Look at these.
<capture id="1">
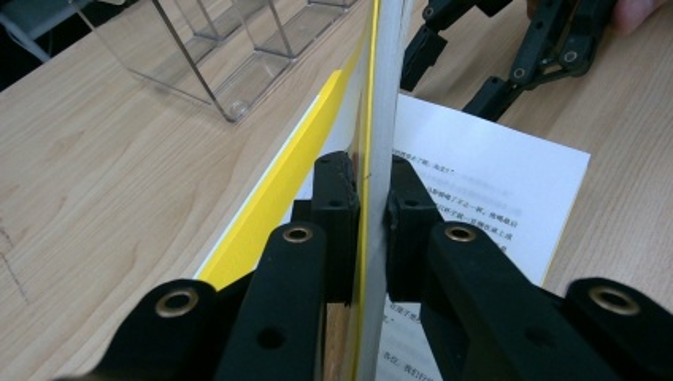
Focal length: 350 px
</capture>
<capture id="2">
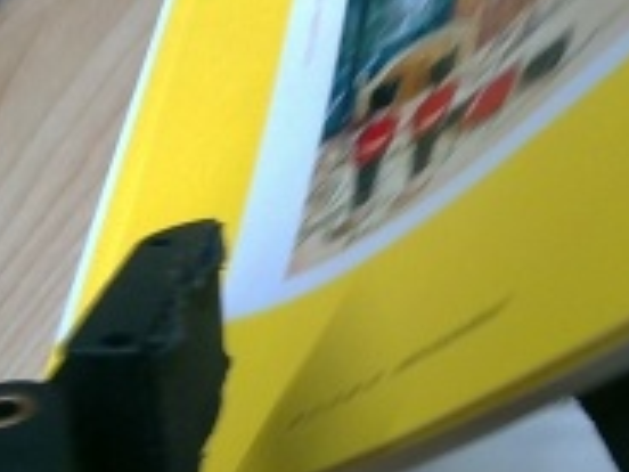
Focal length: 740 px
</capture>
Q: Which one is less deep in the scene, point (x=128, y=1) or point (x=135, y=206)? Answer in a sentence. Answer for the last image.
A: It's point (x=135, y=206).
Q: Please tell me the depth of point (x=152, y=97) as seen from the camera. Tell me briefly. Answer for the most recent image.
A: 21.7cm, roughly.
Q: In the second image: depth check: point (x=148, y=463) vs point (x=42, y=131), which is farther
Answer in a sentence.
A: That would be point (x=42, y=131).
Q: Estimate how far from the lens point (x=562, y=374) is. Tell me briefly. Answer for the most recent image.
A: 7.8cm or so.
